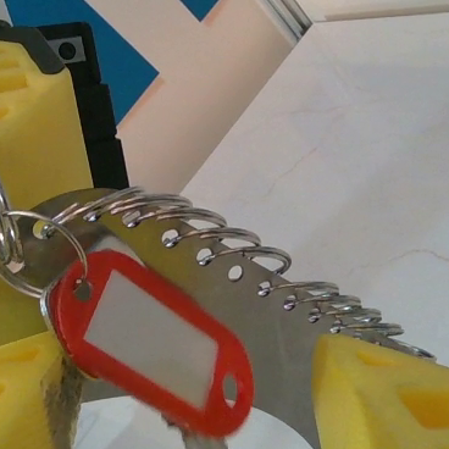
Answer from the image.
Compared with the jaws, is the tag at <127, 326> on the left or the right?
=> left
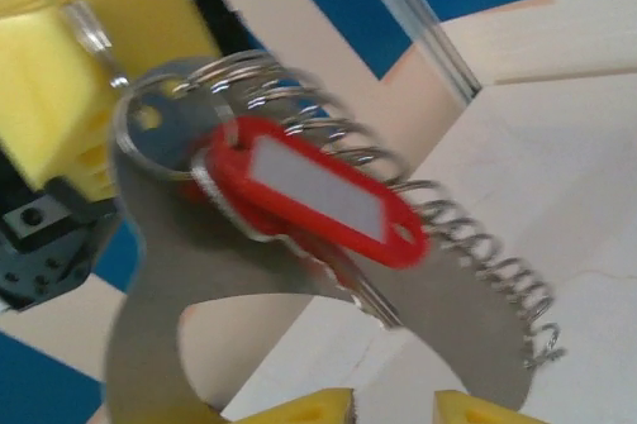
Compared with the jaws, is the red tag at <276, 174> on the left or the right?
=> left
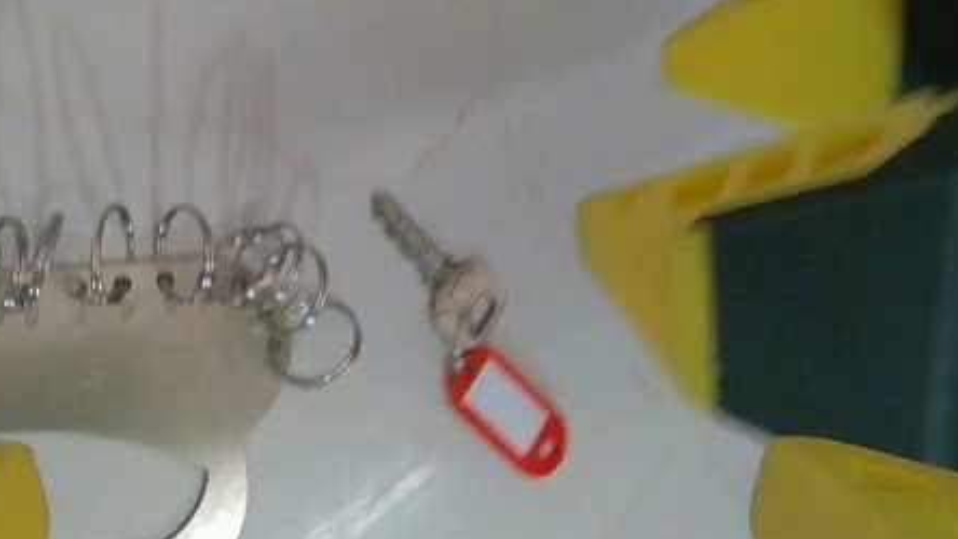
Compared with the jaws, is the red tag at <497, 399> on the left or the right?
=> right
